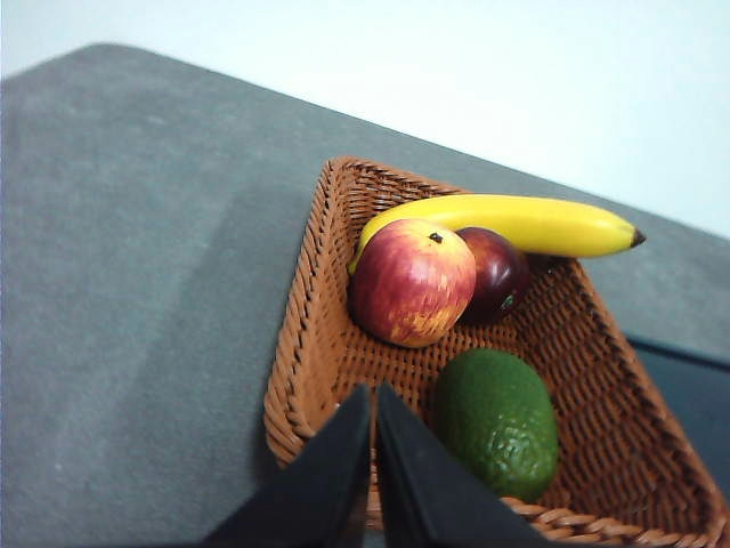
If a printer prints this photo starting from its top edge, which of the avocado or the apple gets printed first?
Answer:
The apple
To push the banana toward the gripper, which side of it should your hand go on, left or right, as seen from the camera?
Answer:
Right
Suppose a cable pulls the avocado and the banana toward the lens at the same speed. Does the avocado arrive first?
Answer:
Yes
